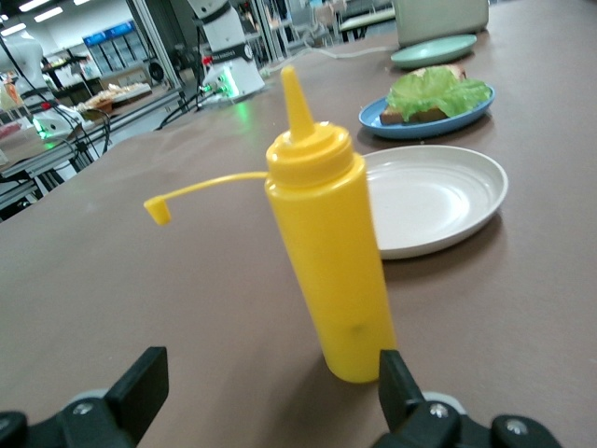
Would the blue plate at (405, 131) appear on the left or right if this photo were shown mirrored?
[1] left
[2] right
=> 1
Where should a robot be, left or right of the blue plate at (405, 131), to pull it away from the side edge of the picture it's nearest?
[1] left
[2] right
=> 1
